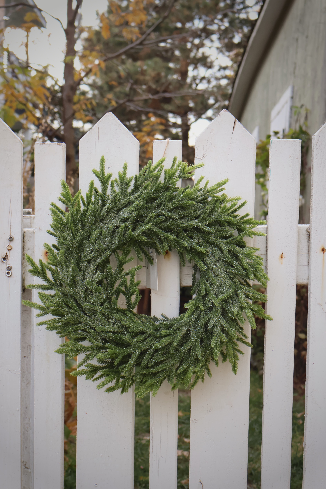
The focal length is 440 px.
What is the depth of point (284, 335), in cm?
104.1
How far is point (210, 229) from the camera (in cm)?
96.4
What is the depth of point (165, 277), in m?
1.029
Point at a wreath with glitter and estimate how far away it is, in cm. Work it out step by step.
Position in the image: (103, 281)
Endpoints: (94, 379), (201, 164)
Size in the image = √((201 − 94)² + (379 − 164)²) = 240 px
Actual size ≈ 52.6 cm
Depth = focal length × actual size ÷ size in the image = 440 × 52.6 ÷ 240 = 96.4 cm
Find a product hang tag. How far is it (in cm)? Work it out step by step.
Position in the image: (151, 270)
Endpoints: (151, 248), (153, 290)
Size in the image = √((153 − 151)² + (290 − 248)²) = 42 px
Actual size ≈ 9.6 cm
Depth = focal length × actual size ÷ size in the image = 440 × 9.6 ÷ 42 = 100.6 cm
